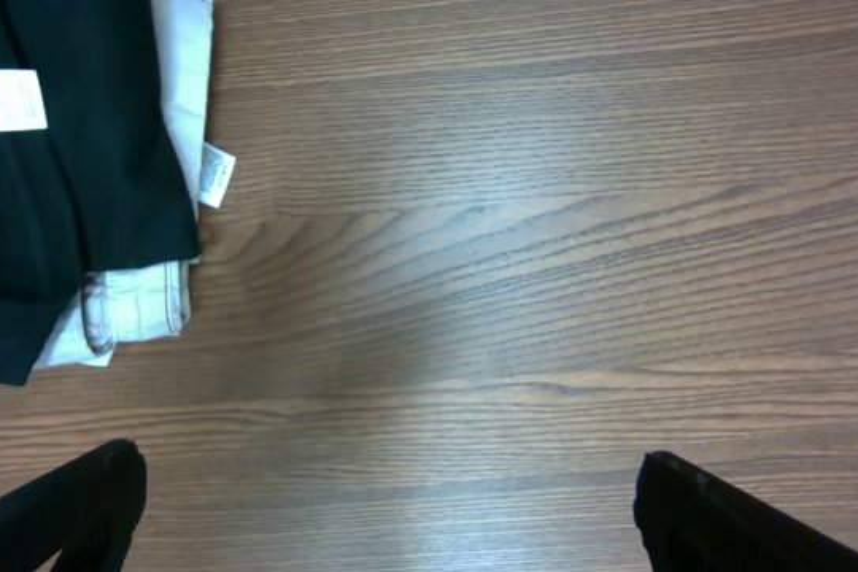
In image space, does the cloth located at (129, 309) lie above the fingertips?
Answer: Yes.
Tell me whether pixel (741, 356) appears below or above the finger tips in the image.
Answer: In the image, pixel (741, 356) is above the finger tips.
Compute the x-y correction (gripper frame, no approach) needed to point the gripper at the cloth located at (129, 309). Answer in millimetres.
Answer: Aligning the claw with the cloth located at (129, 309) in the gripper's own frame takes 149 mm left and 66 mm down.
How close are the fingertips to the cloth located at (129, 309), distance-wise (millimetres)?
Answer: My estimate: 245 mm.
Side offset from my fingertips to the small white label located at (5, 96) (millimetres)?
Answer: Best guess: 175 mm left.
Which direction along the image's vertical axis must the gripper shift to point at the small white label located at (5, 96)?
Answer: Shift up, then it points at the small white label located at (5, 96).
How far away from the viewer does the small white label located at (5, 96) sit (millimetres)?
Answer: Roughly 231 mm from the viewpoint.
